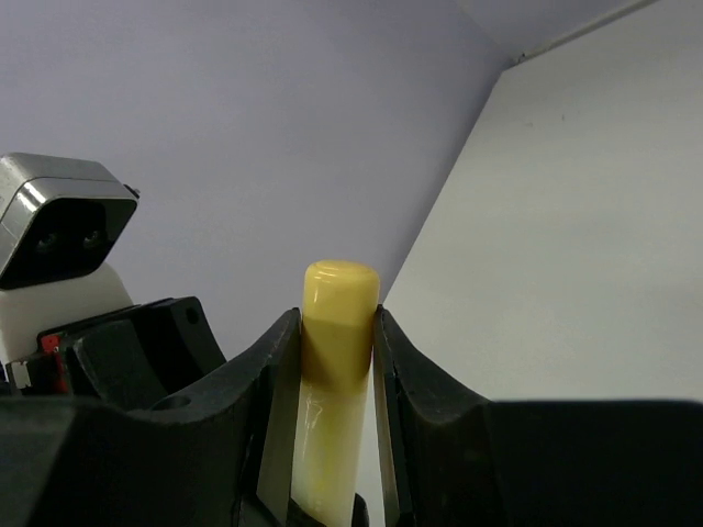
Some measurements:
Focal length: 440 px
**what depth is point column 42, row 253 at
No need to be exact. Tell me briefly.**
It's 150 mm away.

**In this picture, how far from the camera is point column 371, row 284? No need to be exact. Tell me briefly.**
Looks like 137 mm.

**Depth of point column 355, row 302 from the viewer? No need to be exact. Tell me briefly.**
Somewhere near 135 mm.

**From the camera's point of view, is point column 489, row 120 more than 820 mm away? True or false?**
false

**Estimate the depth separation of point column 579, row 138 relative to point column 333, row 446. No need to be exact. Tell me briefly.**
Around 280 mm, I think.

**Find the real distance, not the image one, between point column 371, row 284 and point column 42, row 253. No need to be exact. Tell me briefly.**
I'd say 116 mm.

**Taking depth into account, what's the distance between point column 489, row 120 and point column 355, row 302? No need to be exact. Tell me briefly.**
I get 547 mm.

**How far from point column 579, row 138 is point column 22, row 145? No need to be exact. Tell me briefly.**
It's about 594 mm.

